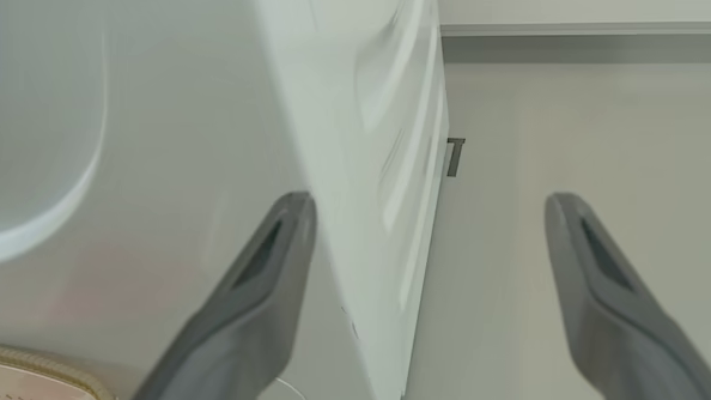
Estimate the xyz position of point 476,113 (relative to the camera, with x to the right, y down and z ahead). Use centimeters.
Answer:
(16.9, -12.5, 81.2)

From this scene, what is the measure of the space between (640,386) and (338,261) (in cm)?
25.4

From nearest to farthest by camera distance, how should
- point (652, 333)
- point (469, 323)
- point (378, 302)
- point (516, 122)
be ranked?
point (652, 333)
point (378, 302)
point (469, 323)
point (516, 122)

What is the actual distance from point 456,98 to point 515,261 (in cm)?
32.4

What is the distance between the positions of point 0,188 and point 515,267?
0.448 meters

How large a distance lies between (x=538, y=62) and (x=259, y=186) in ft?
2.324

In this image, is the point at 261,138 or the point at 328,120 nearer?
the point at 261,138

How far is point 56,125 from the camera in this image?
31.4 centimetres

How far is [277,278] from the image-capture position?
9.0 cm

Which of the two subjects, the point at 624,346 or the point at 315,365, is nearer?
the point at 624,346

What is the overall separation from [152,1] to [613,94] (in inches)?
28.12

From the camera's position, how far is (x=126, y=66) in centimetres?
26.0

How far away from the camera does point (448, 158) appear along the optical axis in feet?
2.463

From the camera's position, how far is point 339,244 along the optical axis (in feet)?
1.080

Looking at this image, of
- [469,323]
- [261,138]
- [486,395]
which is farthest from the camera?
[469,323]

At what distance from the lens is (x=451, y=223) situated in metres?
0.662

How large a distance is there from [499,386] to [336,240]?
0.262m

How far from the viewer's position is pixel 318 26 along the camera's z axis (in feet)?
0.972

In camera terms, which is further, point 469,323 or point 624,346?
point 469,323

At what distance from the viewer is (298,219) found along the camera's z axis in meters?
0.105

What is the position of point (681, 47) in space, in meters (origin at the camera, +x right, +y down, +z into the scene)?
(0.500, -0.237, 0.859)

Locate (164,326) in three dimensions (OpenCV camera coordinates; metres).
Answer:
(-0.123, 0.080, 0.390)

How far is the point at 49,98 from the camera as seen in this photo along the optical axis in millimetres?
305
